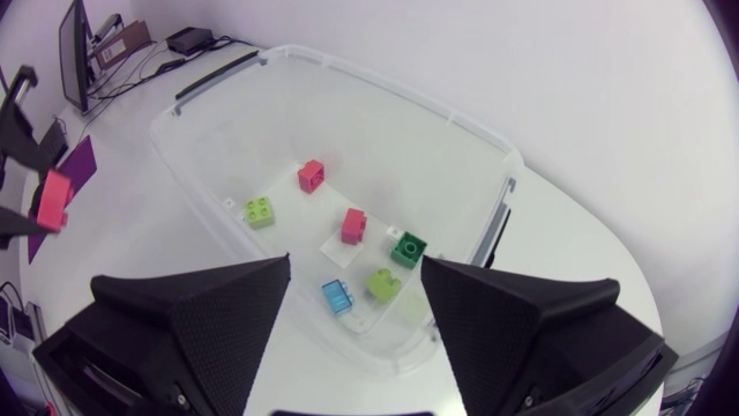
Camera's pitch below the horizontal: 57 degrees
